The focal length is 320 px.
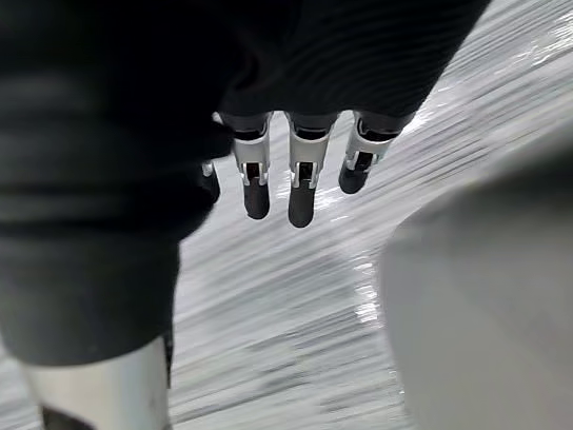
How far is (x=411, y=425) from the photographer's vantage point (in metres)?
0.48

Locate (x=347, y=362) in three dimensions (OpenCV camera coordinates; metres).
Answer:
(0.103, 0.253, 0.534)

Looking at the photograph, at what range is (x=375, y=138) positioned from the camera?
0.13 m

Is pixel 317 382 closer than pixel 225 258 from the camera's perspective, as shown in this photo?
Yes

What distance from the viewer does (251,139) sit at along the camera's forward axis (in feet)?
0.41

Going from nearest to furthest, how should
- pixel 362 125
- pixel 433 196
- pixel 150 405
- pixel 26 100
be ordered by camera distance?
pixel 26 100 < pixel 150 405 < pixel 362 125 < pixel 433 196

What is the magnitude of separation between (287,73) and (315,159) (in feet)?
0.29

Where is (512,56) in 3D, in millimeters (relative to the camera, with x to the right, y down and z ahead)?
(352, -247, 519)

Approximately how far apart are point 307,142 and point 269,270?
1.620 feet

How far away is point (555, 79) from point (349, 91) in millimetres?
603

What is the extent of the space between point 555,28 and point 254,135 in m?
0.62

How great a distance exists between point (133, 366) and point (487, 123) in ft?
1.97

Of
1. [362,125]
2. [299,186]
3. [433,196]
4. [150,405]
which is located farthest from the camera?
[433,196]

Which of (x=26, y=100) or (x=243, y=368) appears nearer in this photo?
(x=26, y=100)

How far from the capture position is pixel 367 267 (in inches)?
21.42

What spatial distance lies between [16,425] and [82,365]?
1.19 metres

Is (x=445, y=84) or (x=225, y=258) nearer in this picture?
(x=445, y=84)

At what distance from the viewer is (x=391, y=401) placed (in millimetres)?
498

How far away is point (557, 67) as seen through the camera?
49.6cm

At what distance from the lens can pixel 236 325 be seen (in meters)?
0.62

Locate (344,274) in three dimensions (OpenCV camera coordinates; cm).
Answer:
(10.2, 10.6, 55.6)

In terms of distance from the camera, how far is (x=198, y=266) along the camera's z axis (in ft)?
2.19

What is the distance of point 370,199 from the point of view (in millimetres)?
561
